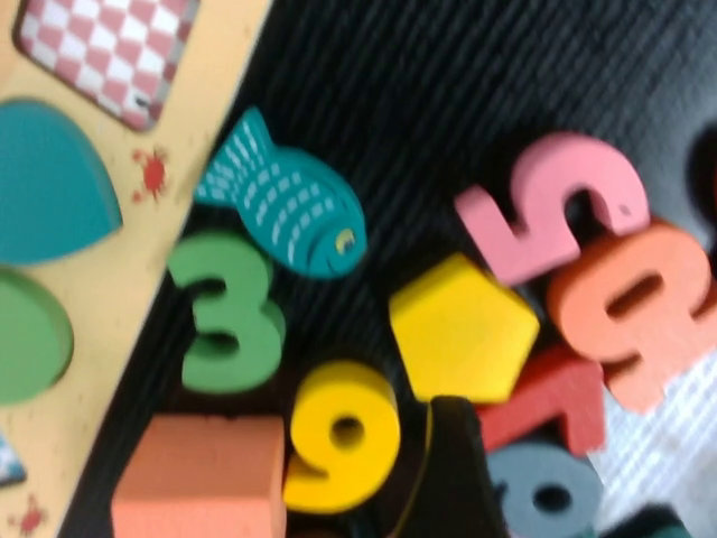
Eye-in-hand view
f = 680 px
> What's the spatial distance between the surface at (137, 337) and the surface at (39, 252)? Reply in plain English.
A straight line from the surface at (137, 337) to the surface at (39, 252) would be 3.1 centimeters long.
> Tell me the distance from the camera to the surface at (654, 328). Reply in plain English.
The image puts the surface at (654, 328) at a depth of 16.0 centimeters.
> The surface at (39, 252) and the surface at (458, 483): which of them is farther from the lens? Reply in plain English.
As for the surface at (39, 252) and the surface at (458, 483), the farther away is the surface at (39, 252).
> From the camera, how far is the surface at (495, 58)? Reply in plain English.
The surface at (495, 58) has a depth from the camera of 15.4 centimeters.
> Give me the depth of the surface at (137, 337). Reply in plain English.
The surface at (137, 337) has a depth from the camera of 17.0 centimeters.
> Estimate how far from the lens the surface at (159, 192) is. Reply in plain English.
The range from the camera to the surface at (159, 192) is 15.7 centimeters.
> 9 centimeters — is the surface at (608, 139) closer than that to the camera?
No.
